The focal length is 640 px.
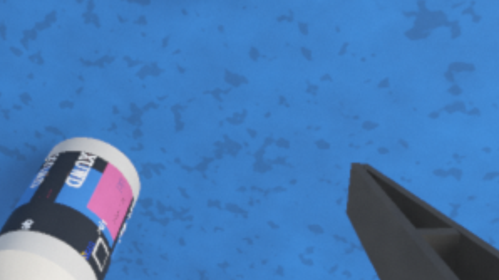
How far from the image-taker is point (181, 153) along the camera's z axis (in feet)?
1.348

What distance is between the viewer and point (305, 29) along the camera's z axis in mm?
352

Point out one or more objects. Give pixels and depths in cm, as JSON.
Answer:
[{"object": "bottle", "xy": [51, 255], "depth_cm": 33.2}]

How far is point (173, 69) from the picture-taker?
0.376 meters

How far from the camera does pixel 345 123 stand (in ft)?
1.257

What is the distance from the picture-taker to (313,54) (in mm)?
360

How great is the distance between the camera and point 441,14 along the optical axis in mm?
339
